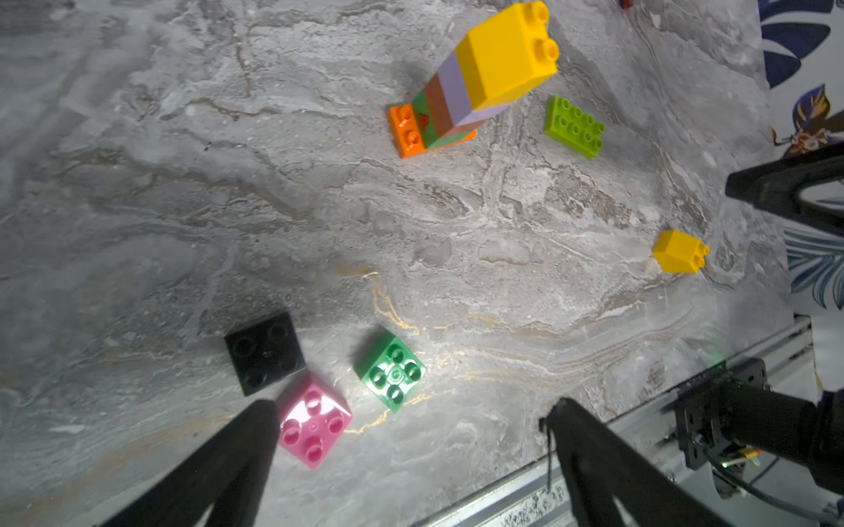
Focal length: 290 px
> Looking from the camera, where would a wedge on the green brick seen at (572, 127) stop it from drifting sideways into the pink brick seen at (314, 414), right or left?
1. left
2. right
1
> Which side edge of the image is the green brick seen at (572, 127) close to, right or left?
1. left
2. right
2
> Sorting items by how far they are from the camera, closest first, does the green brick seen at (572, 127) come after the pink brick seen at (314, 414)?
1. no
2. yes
2
